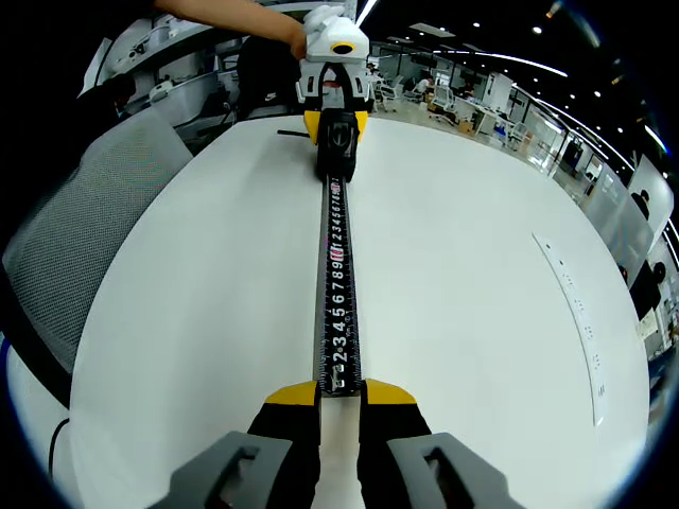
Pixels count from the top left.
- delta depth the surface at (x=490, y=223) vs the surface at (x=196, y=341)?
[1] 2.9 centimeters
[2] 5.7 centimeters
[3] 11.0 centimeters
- 3
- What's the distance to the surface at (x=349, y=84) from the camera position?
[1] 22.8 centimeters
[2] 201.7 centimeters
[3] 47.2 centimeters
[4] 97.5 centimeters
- 1
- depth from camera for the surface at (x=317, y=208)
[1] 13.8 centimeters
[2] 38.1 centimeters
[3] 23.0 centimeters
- 3
